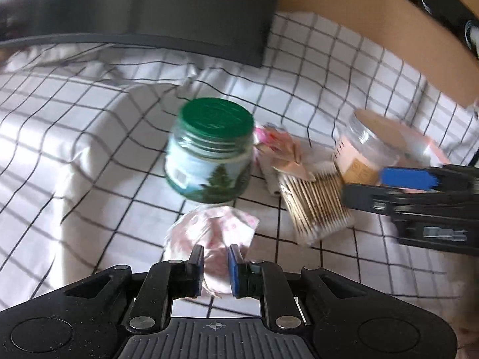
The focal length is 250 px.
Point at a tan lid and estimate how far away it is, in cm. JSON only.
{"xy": [383, 128], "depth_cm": 21.1}
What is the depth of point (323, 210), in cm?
21.6
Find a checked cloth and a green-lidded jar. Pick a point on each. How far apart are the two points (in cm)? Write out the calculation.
Checked cloth: pixel (48, 157), depth ≈ 22.3 cm
Green-lidded jar: pixel (210, 157), depth ≈ 18.9 cm
Gap across the image ≈ 17.8 cm
Depth gap = 22.3 - 18.9 = 3.4 cm
Straight-line distance = √(gap across the image² + depth gap²) = √(17.8² + 3.4²) = 18.1 cm
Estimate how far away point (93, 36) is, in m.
0.304
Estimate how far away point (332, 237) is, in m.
0.226
